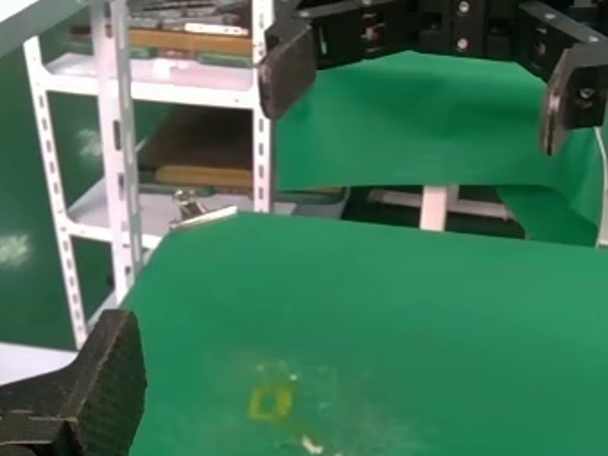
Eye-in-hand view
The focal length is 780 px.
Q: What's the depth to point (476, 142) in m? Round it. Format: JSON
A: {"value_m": 1.3}
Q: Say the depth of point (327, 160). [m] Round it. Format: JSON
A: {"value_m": 1.5}
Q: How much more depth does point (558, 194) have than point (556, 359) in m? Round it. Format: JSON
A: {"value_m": 0.7}
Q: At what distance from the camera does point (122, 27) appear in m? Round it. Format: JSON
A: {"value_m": 0.6}
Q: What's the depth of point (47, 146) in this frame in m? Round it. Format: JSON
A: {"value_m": 1.5}
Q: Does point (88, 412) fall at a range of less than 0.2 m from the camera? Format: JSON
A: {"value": true}
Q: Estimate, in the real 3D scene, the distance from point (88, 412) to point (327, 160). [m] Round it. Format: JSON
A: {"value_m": 1.4}
